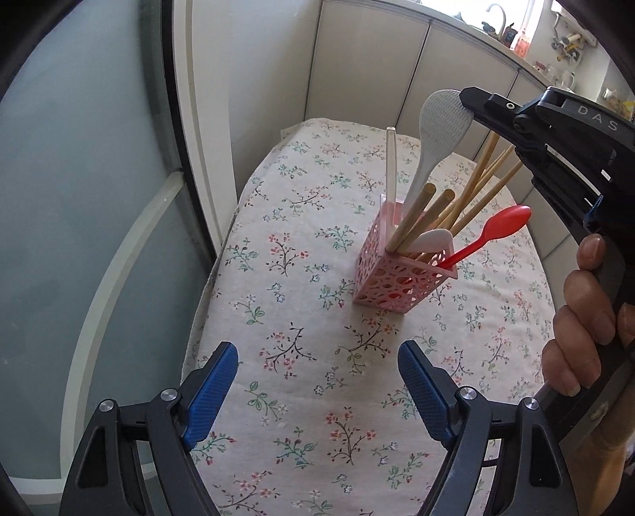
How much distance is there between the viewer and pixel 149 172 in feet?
0.46

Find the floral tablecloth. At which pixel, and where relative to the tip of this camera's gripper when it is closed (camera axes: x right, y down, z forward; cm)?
(302, 357), offset (-1.6, 4.4, 10.5)

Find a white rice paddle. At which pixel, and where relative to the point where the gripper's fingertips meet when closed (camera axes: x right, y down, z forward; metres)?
(439,131), offset (0.082, -0.135, -0.001)

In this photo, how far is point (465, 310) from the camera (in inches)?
11.50

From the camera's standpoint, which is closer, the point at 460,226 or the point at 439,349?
the point at 460,226

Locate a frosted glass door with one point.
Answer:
(79, 199)

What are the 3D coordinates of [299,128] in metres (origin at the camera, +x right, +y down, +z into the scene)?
(-0.042, -0.328, 0.462)

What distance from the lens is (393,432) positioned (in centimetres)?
20.7

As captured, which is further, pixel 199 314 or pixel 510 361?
pixel 510 361

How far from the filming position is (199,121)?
0.15 meters

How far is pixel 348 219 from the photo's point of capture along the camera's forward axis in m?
0.34

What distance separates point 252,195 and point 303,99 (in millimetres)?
802

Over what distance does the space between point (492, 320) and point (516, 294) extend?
0.324 feet

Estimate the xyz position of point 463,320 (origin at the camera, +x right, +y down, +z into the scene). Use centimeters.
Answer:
(19.4, 5.6, 28.4)

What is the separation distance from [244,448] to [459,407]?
0.658 feet

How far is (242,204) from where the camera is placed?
0.31 metres

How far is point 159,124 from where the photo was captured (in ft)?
0.41

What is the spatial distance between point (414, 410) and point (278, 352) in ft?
0.52

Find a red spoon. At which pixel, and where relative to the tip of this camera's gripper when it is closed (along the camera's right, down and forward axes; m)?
(492, 234), offset (0.131, -0.068, 0.018)

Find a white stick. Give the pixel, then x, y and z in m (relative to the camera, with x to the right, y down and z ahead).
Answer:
[391,167], at (0.063, -0.097, 0.190)

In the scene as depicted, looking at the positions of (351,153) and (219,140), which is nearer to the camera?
(219,140)

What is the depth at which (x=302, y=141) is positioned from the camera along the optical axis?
416 millimetres

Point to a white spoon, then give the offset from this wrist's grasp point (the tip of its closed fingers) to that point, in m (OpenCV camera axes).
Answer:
(431, 240), offset (0.091, -0.066, 0.050)
